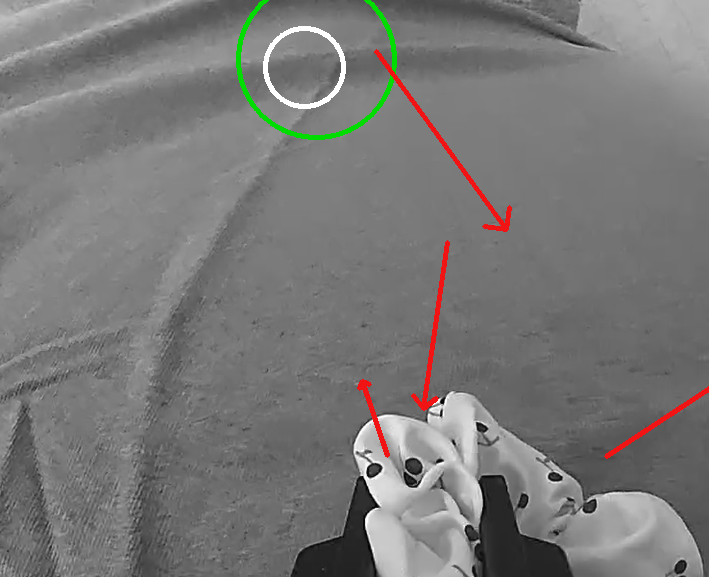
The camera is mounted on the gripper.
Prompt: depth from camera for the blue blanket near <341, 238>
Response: 22.7 cm.

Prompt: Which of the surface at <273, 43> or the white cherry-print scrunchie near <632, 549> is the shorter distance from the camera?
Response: The white cherry-print scrunchie near <632, 549>.

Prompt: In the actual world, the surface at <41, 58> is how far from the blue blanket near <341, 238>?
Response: 23.7 cm.

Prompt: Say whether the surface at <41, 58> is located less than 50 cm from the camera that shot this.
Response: Yes.

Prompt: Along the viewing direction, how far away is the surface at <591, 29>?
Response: 44.4 cm.

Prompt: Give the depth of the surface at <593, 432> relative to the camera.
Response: 17.1 cm.

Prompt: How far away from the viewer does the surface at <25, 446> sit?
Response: 15.5 cm.

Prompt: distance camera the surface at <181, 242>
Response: 22.0 cm.

